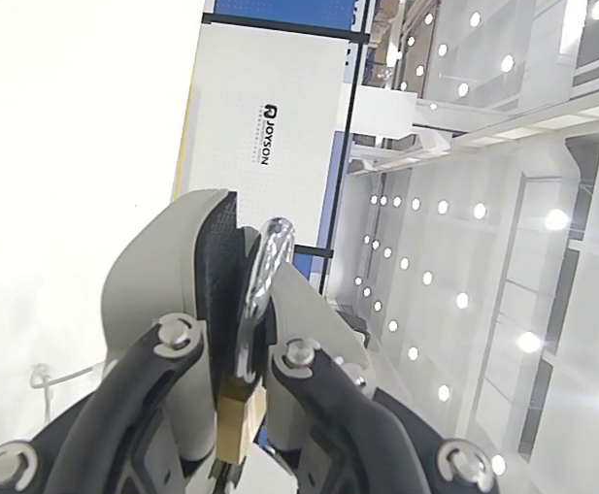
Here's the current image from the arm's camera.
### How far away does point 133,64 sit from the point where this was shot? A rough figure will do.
41 centimeters

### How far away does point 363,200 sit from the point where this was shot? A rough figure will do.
771 centimeters

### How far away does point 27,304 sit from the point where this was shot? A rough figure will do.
30 centimeters

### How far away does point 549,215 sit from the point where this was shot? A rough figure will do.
585 centimeters

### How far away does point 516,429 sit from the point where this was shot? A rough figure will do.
592 centimeters

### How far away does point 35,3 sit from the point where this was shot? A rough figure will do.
24 centimeters

